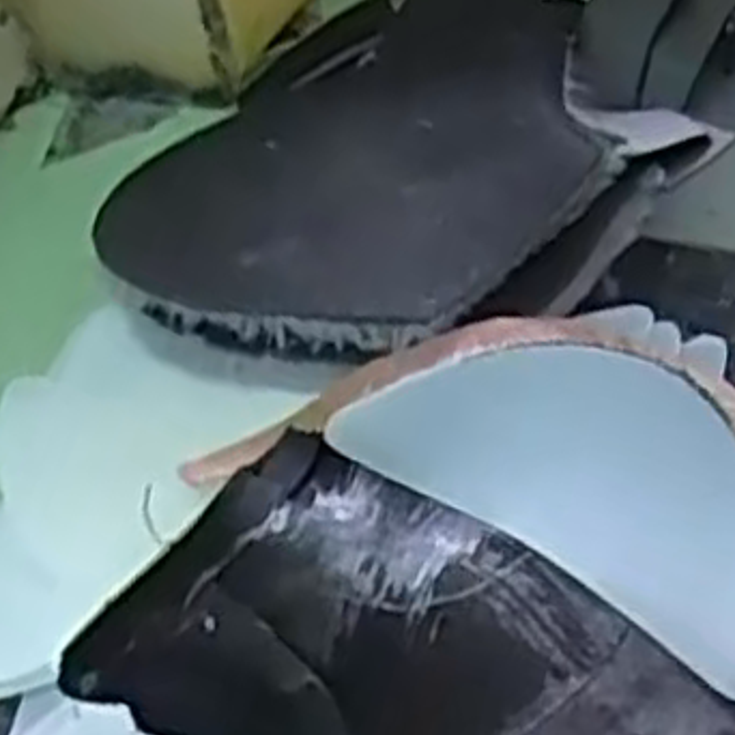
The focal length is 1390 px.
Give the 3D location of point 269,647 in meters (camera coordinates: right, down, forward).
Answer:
(-0.024, 0.071, 0.367)

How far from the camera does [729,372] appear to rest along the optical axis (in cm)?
45.3

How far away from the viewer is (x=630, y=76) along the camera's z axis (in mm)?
565

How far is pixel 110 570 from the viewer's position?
44.1cm

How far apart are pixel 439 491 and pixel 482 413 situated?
28 millimetres

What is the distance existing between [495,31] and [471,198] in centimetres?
9.6

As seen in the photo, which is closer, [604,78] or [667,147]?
[667,147]

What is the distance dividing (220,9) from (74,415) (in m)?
0.218

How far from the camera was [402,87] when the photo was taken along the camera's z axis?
563 mm

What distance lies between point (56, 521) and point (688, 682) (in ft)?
0.682

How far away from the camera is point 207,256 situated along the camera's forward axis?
1.649 feet

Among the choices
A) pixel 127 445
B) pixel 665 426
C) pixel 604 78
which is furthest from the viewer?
pixel 604 78

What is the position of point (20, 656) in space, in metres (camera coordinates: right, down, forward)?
(-0.101, 0.085, 0.434)

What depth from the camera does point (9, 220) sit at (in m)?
0.638

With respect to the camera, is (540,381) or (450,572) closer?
(450,572)

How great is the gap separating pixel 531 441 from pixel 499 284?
0.072 metres

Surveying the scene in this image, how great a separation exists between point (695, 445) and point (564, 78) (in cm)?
18.4

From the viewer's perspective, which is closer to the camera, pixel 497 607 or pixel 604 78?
pixel 497 607

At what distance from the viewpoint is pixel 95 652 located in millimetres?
364

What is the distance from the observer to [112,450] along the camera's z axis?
18.77 inches

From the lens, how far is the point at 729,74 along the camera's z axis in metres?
0.565

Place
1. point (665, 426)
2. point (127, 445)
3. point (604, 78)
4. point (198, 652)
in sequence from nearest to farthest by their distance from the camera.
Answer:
point (198, 652) → point (665, 426) → point (127, 445) → point (604, 78)

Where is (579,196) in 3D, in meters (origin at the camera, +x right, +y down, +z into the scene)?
(0.073, -0.059, 0.477)
